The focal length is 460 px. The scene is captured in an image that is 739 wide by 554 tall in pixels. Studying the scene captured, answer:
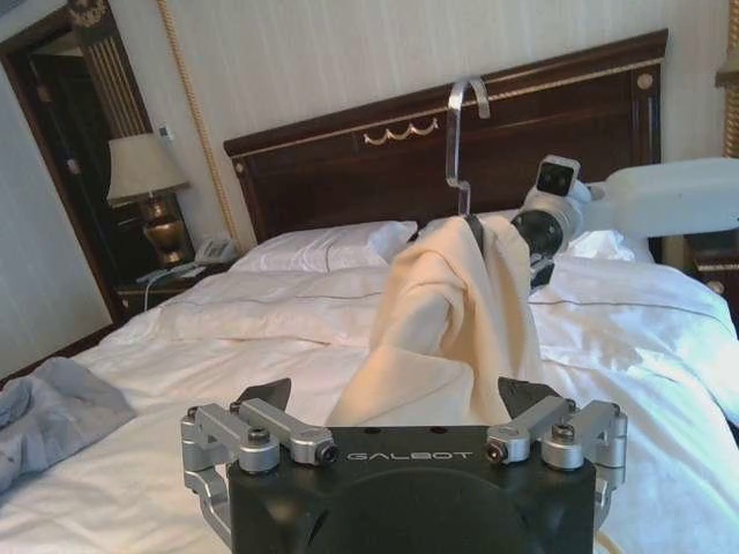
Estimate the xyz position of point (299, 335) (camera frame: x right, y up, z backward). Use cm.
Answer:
(-19.4, -13.9, -120.8)

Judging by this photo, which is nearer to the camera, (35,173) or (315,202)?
(315,202)

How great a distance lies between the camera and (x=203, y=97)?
2.339 m

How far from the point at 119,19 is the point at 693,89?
2.668m

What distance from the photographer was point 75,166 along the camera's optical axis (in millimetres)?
3178

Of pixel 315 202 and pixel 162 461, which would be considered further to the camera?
pixel 315 202

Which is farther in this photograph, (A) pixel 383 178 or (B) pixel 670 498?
(A) pixel 383 178

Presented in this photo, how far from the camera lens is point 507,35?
1.673 m

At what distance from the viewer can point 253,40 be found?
6.913 ft

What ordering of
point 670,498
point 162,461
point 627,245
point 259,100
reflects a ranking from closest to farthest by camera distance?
point 670,498
point 162,461
point 627,245
point 259,100

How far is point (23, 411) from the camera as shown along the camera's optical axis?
969 mm

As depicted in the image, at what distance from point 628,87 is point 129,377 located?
183.7 cm

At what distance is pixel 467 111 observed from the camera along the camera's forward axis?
1792mm

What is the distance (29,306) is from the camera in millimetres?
3000

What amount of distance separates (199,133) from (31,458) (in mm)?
1961

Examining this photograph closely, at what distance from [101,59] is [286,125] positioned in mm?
1280

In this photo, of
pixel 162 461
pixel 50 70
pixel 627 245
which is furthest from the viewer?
pixel 50 70

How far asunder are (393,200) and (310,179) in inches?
17.30

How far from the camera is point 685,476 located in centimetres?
60.2

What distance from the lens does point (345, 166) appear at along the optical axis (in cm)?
210.8

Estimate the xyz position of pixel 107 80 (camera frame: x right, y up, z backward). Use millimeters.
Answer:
(-1507, 1156, -2560)

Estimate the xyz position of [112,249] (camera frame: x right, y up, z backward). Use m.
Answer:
(-1.953, 0.250, -3.387)

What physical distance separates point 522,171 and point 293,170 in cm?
107.8
